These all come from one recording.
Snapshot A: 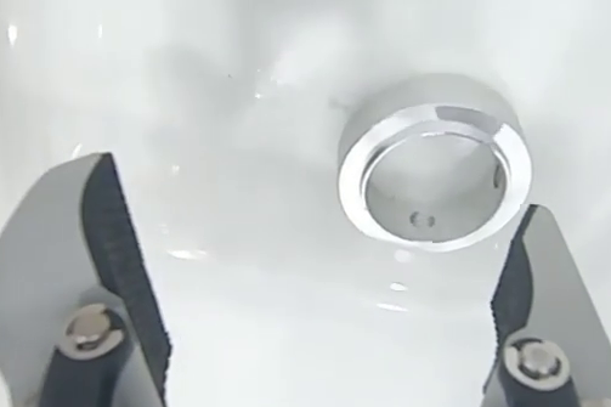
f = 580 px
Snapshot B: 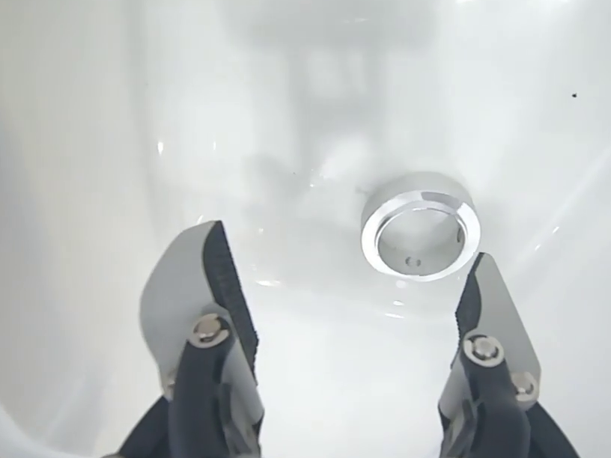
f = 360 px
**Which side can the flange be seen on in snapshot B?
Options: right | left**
right

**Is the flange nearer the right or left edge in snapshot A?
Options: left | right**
right

